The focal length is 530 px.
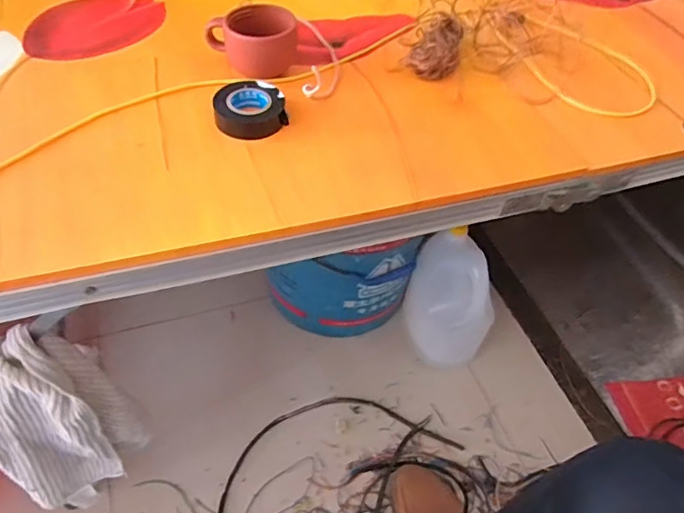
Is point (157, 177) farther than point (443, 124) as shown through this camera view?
No

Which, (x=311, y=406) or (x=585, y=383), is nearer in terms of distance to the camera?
(x=311, y=406)

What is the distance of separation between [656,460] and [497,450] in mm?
508

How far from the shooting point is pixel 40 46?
504 mm

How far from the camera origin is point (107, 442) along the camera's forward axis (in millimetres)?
512

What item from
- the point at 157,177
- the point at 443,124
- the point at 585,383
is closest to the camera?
the point at 157,177

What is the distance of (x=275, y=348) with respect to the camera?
935 millimetres

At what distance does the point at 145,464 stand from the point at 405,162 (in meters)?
0.631

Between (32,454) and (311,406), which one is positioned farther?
(311,406)

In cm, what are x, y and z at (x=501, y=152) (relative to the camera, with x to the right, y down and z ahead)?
(13.2, -8.6, 45.7)

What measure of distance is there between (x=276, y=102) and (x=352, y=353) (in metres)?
0.572

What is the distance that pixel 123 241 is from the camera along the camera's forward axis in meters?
0.365

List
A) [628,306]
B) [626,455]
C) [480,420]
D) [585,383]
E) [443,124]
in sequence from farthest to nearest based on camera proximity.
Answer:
[628,306]
[585,383]
[480,420]
[443,124]
[626,455]

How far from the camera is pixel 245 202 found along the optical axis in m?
0.396

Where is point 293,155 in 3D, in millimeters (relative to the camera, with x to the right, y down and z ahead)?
(-40, -83, 437)

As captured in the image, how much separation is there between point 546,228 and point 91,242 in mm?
955

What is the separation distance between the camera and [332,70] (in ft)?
1.670

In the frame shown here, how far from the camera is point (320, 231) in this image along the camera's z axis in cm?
39.8

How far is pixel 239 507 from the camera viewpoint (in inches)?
29.61

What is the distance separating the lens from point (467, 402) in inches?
35.12

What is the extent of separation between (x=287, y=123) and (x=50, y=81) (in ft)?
0.723

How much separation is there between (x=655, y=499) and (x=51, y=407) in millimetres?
450

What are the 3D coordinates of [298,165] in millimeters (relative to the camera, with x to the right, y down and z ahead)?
(-35, -73, 430)
